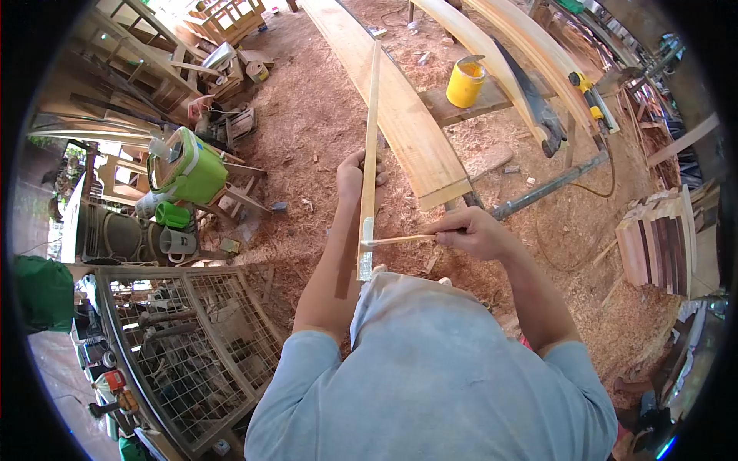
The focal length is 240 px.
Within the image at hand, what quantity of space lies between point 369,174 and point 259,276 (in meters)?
1.28

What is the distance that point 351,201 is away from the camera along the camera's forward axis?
391 mm

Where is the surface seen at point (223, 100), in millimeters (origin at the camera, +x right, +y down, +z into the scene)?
(-1268, -1104, 1446)

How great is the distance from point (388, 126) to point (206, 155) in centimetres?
83.7

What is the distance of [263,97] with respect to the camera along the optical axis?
5.189 feet

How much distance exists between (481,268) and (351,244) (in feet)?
3.99

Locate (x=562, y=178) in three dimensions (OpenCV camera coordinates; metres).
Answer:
(0.688, -0.199, 0.648)

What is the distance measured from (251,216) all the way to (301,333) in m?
1.34

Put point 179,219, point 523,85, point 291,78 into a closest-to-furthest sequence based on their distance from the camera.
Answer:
1. point 523,85
2. point 179,219
3. point 291,78

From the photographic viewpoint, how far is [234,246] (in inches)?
56.92

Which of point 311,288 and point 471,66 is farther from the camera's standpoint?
point 471,66

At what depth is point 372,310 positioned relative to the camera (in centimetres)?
50.6

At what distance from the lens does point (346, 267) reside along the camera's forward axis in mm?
387

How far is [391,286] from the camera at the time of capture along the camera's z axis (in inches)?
21.67

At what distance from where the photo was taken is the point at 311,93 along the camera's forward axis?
156.9 centimetres

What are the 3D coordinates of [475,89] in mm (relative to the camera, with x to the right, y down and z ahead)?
(279, -401, 527)

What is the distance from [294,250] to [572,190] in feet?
7.09

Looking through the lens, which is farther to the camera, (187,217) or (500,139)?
(500,139)

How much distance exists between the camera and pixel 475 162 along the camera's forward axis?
4.527 ft

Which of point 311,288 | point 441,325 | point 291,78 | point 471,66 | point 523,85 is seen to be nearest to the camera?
point 441,325

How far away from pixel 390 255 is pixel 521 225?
0.91 meters

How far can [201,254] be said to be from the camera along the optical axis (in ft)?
3.58

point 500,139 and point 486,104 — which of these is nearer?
point 486,104
